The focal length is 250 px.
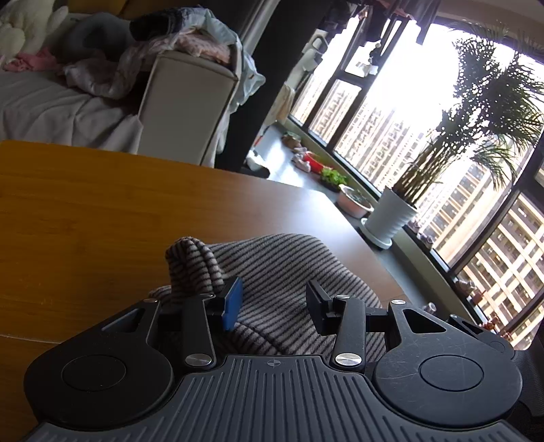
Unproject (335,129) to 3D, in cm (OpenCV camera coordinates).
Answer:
(79.3, -119.1, 297.7)

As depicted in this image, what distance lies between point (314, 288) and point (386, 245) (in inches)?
74.92

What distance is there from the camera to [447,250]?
5.540 ft

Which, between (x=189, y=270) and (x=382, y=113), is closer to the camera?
(x=189, y=270)

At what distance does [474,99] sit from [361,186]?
1402 mm

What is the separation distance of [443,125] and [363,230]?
3.535ft

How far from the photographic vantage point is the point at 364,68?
2473 mm

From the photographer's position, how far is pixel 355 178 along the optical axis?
2.503m

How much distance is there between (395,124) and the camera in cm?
224.1

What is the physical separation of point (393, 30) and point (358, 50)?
0.629 meters

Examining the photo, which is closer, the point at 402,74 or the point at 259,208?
the point at 259,208

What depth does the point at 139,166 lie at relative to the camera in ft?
0.960

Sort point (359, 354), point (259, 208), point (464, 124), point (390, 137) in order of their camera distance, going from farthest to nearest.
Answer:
point (390, 137), point (464, 124), point (259, 208), point (359, 354)

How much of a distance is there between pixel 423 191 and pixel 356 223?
61.9 centimetres

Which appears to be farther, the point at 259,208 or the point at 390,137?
the point at 390,137

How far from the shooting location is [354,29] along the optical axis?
2527mm

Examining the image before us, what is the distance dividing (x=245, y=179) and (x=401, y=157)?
2273mm

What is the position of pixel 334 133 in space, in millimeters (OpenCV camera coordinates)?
(767, -1125, 2942)

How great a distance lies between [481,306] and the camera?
1.323 metres

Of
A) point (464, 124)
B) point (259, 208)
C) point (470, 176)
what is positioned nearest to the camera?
point (259, 208)

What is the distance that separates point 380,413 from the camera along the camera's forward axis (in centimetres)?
4.0

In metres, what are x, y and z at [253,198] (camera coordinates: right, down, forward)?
(-0.027, -0.037, 0.363)

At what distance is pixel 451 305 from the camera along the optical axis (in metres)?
1.468
